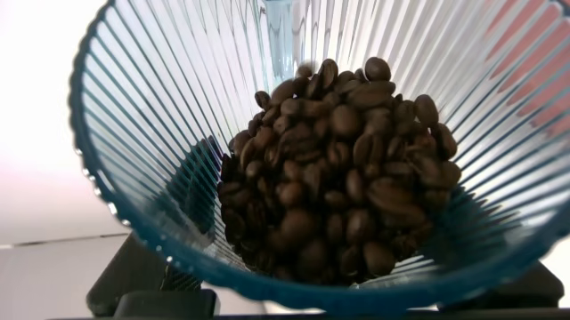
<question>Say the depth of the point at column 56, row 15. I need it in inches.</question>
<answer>9.7 in</answer>
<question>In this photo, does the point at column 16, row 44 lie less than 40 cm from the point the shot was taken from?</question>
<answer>yep</answer>
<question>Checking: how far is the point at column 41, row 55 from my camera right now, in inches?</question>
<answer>10.4 in</answer>
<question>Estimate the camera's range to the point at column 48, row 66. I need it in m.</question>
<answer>0.270 m</answer>
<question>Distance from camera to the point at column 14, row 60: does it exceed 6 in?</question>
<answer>yep</answer>
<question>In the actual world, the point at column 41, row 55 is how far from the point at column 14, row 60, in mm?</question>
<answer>28 mm</answer>
